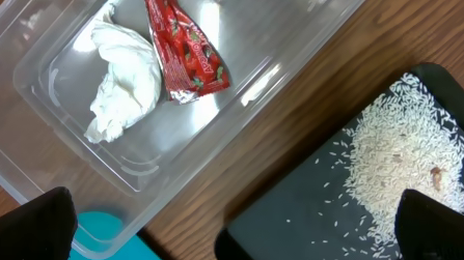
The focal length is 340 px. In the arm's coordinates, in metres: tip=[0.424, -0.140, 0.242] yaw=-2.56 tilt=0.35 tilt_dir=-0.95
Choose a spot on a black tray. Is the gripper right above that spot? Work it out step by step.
Black tray: pixel (272, 240)
Going straight down, the gripper lands at: (237, 115)
Offset right in the picture ≈ 0.037 m
Offset up in the picture ≈ -0.150 m
Picture right, in the arm's axes = (cos(yaw), sin(yaw)) = (cos(-2.56), sin(-2.56)) = (-0.836, -0.549)
Picture up, in the arm's axes = (-sin(yaw), cos(yaw)) = (0.549, -0.836)
Move = offset right * picture right + offset up * picture up = 0.037 * (-0.836, -0.549) + (-0.150) * (0.549, -0.836) = (-0.113, 0.105) m
Goal = tip + move = (0.424, -0.140) + (-0.113, 0.105) = (0.311, -0.035) m
Distance to move = sqrt((-0.113)^2 + 0.105^2) = 0.154 m
Lined up (within 0.02 m)? 0.154 >= 0.02, so no
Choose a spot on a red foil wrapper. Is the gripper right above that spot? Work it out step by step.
Red foil wrapper: pixel (191, 63)
Going straight down, the gripper lands at: (237, 115)
Offset right in the picture ≈ -0.044 m
Offset up in the picture ≈ 0.037 m
Picture right, in the arm's axes = (cos(yaw), sin(yaw)) = (cos(-2.56), sin(-2.56)) = (-0.836, -0.549)
Picture up, in the arm's axes = (-sin(yaw), cos(yaw)) = (0.549, -0.836)
Move = offset right * picture right + offset up * picture up = -0.044 * (-0.836, -0.549) + 0.037 * (0.549, -0.836) = (0.057, -0.007) m
Goal = tip + move = (0.424, -0.140) + (0.057, -0.007) = (0.481, -0.147) m
Distance to move = sqrt(0.057^2 + (-0.007)^2) = 0.057 m
Lined up (within 0.02 m)? 0.057 >= 0.02, so no
